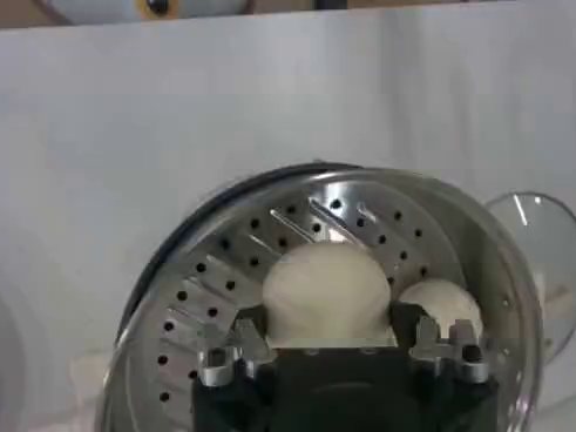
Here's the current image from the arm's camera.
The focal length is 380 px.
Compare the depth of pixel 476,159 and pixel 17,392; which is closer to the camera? Pixel 17,392
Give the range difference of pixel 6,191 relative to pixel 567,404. Roughly -21.1cm
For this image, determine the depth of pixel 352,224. Roughly 29.2cm
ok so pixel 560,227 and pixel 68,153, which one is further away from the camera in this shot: Pixel 560,227
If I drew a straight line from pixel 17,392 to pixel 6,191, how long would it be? Roughly 19.4cm
